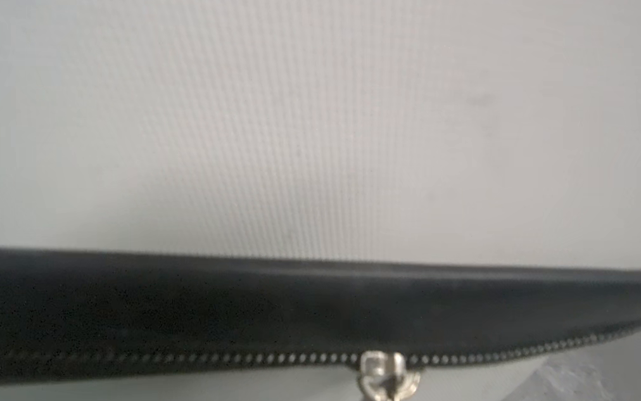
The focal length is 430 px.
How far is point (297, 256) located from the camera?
0.074 meters

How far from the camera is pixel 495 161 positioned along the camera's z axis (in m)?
0.066

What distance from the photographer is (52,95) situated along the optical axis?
5.0 cm

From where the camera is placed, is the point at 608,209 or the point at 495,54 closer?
the point at 495,54

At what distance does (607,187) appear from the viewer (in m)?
0.074

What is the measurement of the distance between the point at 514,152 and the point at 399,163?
18 mm

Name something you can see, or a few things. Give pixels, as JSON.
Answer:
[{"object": "zipper", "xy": [106, 356]}]

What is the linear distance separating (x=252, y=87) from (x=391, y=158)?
0.023m

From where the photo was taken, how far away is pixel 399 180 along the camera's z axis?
0.066m

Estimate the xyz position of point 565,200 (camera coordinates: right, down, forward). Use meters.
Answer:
(0.041, 0.000, 0.074)

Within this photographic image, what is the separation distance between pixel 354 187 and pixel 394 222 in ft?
0.035

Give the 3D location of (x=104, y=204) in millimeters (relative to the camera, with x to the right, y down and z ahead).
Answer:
(-31, 1, 59)

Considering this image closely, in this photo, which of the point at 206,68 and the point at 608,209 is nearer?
the point at 206,68

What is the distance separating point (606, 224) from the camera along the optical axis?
0.080m

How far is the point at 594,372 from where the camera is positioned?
21.1 cm

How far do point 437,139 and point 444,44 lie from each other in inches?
0.51

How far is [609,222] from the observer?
0.263ft
